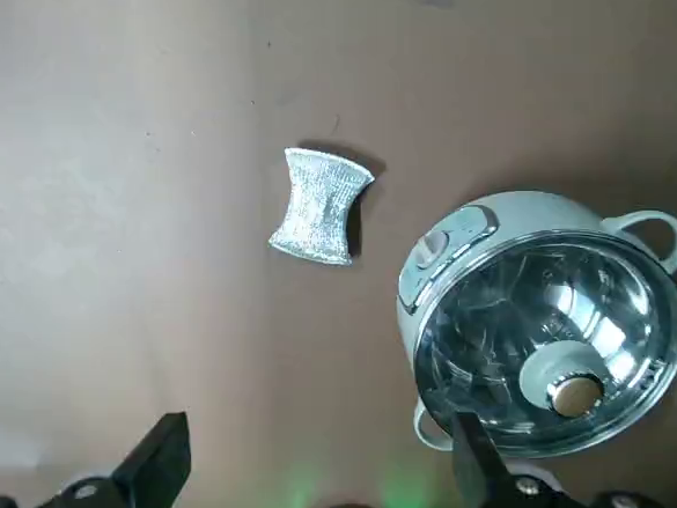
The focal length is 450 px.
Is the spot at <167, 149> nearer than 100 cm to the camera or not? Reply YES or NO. YES
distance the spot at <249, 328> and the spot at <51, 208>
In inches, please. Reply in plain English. A string stretched from the spot at <249, 328> to the spot at <51, 208> would measure 10.1 in.
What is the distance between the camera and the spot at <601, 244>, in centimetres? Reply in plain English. In this image, the depth of the spot at <601, 244> is roughly 37.1 cm.
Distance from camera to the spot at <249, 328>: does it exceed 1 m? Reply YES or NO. NO
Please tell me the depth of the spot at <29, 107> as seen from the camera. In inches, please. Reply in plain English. From the viewpoint of this photo, the spot at <29, 107> is 18.2 in away.
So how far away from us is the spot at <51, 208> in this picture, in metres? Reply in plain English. The depth of the spot at <51, 208> is 0.502 m.
